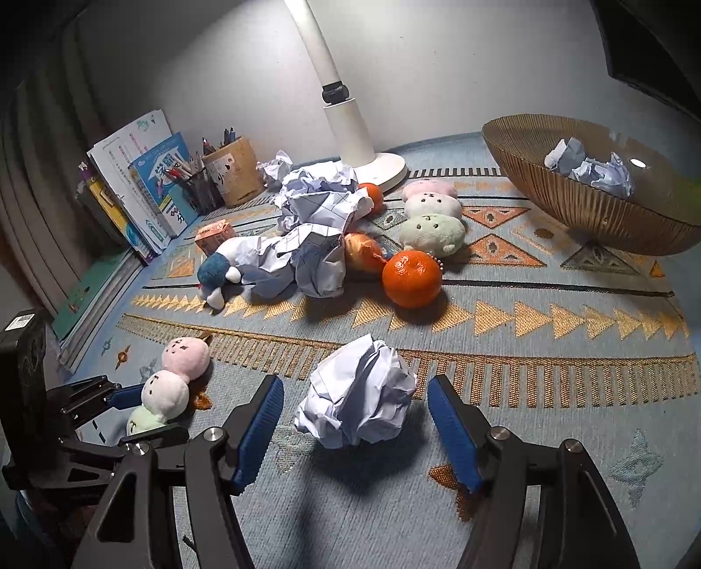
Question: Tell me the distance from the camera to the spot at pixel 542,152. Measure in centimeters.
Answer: 23.7 cm.

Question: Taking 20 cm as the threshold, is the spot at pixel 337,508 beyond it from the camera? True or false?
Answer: False.

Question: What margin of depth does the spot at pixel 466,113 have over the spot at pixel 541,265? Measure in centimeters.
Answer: 12.9 cm.

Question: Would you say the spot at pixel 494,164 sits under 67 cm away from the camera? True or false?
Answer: True.

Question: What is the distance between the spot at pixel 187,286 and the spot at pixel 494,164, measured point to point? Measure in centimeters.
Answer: 44.5 cm.

